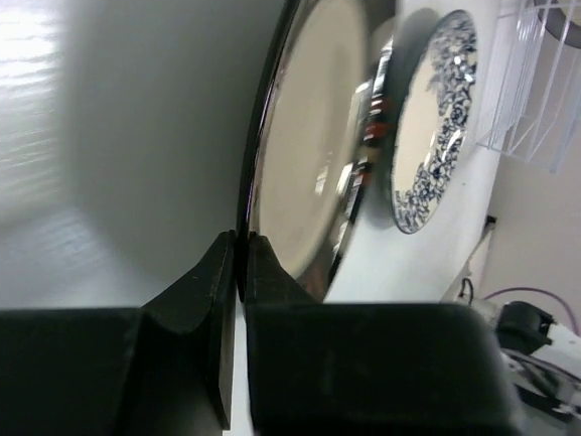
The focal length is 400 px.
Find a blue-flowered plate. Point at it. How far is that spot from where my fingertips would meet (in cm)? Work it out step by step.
Where the fingertips would meet: pixel (244, 244), depth ≈ 14.9 cm
Blue-flowered plate: pixel (432, 67), depth ≈ 37.0 cm
Ahead = object depth - fingertip depth = 37.0 - 14.9 = 22.1 cm
Right of the fingertips ≈ 16.7 cm
Down from the fingertips ≈ -13.8 cm
Distance = √(ahead² + right² + down²) = √(22.1² + 16.7² + (-13.8)²) = 30.9 cm
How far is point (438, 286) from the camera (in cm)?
68.0
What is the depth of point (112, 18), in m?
0.14
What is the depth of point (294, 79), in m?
0.19
